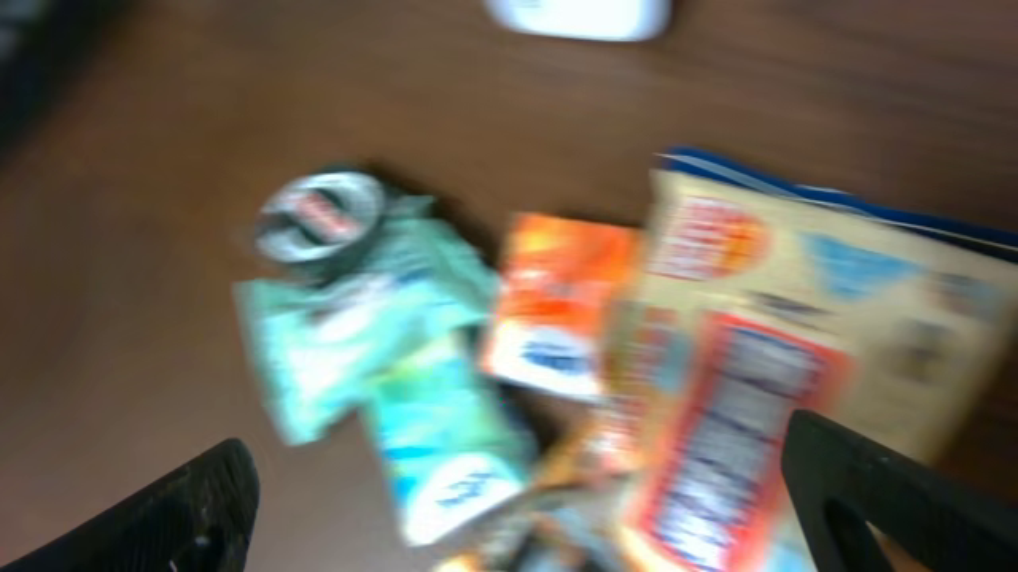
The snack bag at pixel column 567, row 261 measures 4.4 cm across.
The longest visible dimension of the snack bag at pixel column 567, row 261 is 7.2 cm.
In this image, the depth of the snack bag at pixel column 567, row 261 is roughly 21.6 cm.
